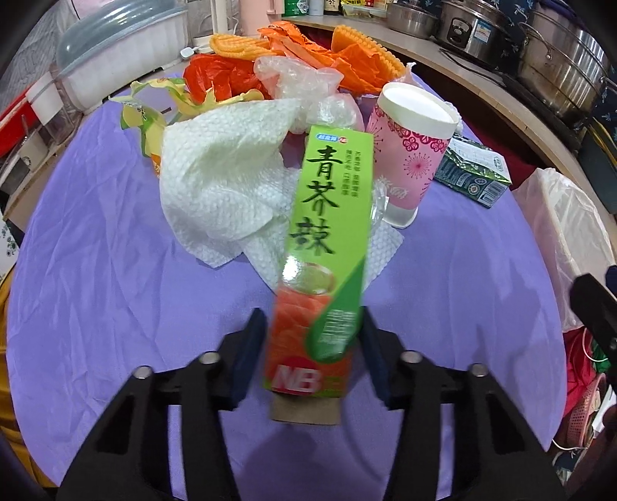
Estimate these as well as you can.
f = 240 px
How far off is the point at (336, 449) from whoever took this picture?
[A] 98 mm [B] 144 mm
A
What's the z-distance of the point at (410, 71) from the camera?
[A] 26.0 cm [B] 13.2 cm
B
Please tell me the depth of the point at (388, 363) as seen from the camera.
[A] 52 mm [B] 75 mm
B
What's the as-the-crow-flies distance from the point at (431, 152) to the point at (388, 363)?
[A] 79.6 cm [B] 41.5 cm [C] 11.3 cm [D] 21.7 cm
C
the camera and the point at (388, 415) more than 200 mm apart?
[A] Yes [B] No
B
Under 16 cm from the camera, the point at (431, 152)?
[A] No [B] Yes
B
